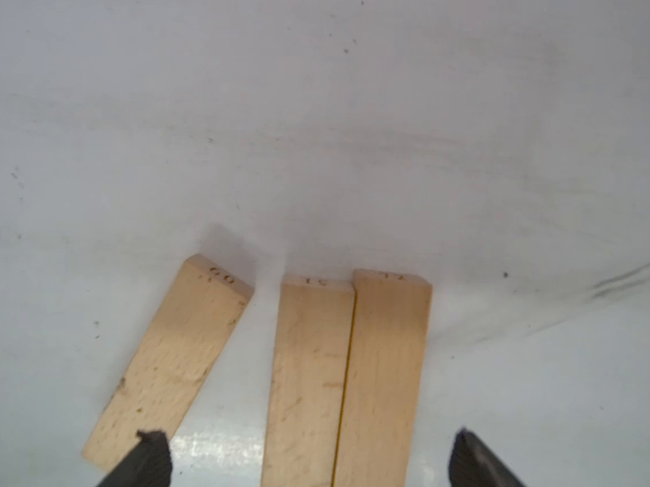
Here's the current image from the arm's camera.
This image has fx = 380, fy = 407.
the plain block @ <315, 301> gripper-relative location (meters; positive means left and up and forward) ... -0.004, 0.013, 0.041
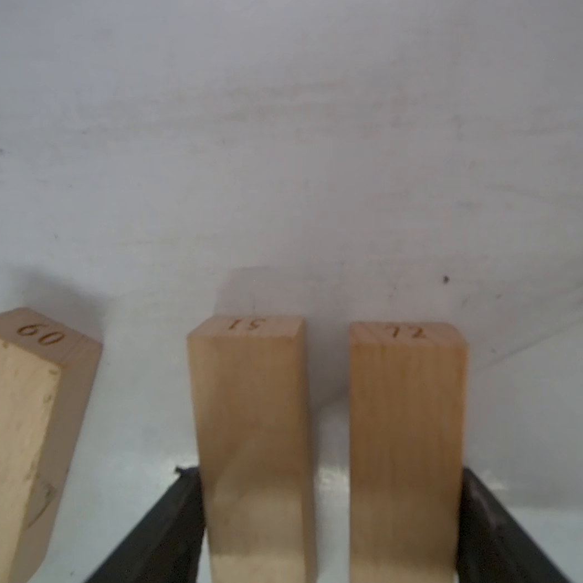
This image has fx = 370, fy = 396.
the plain block @ <409, 360> gripper-relative location (meters; count left and up and forward as positive) ... -0.018, 0.039, 0.000
